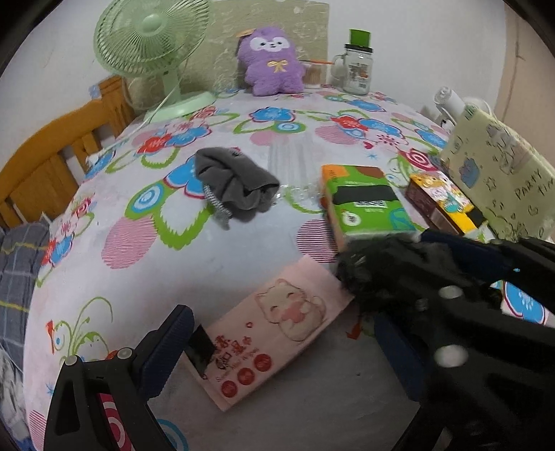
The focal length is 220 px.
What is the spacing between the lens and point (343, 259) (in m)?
0.116

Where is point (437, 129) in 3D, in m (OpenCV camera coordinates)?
(0.338, -0.217, 0.351)

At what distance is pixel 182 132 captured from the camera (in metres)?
0.304

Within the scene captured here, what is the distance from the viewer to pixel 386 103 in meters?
0.438

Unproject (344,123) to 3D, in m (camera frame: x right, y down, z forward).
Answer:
(0.099, -0.156, 0.301)

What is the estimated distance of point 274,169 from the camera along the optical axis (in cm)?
20.9

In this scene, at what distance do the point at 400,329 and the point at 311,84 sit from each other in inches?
23.16

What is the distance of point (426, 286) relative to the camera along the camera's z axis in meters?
0.068

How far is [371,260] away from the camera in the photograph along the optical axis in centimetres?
10.2

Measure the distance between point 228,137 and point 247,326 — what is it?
243mm

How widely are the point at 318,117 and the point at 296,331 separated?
0.314 meters

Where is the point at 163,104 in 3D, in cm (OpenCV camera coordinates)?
(-24.4, -26.7, 38.0)

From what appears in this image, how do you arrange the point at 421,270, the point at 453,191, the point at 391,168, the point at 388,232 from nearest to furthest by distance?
1. the point at 421,270
2. the point at 388,232
3. the point at 453,191
4. the point at 391,168

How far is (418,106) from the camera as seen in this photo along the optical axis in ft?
2.148

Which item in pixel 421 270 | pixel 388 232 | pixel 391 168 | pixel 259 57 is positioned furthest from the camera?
pixel 259 57

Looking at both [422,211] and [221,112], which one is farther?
[221,112]

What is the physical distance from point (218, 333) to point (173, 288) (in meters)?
0.047

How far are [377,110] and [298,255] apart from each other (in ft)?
1.317

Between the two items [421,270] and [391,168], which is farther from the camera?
[391,168]

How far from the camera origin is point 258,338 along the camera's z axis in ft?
0.311

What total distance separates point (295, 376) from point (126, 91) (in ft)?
2.240

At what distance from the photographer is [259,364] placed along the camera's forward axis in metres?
0.087

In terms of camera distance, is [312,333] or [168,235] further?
[168,235]
